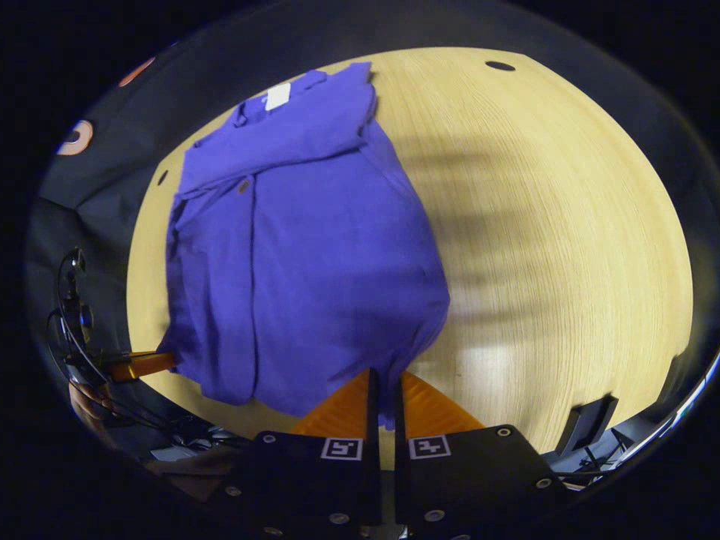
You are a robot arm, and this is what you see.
Q1. Using depth, how far is the spot at (347, 259) from the spot at (372, 252)? Answer in centimeters. Number only.
A1. 2.1

Q2. Which is the more distant of the spot at (208, 149) and the spot at (372, 252)?
A2. spot at (208, 149)

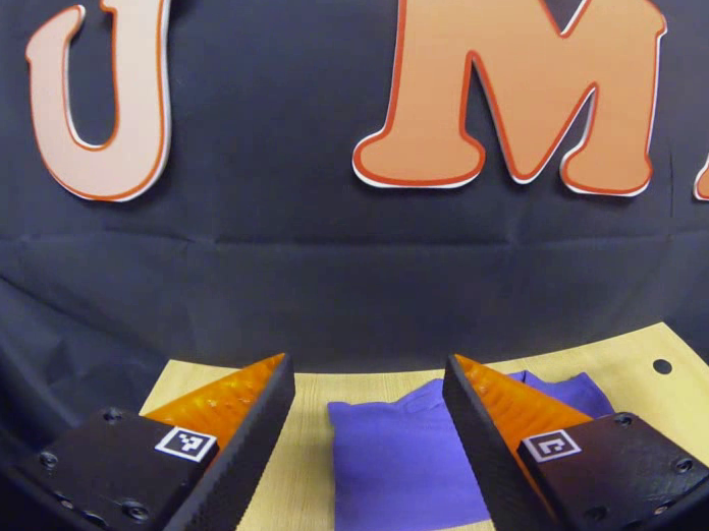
Q3. Using depth, how far is the purple garment at (397, 469) from the spot at (305, 227)? Answer in centimeters. Number only.
A3. 37.6

Q4. Which is the more distant of the purple garment at (397, 469) and the spot at (547, 26)?
A4. purple garment at (397, 469)

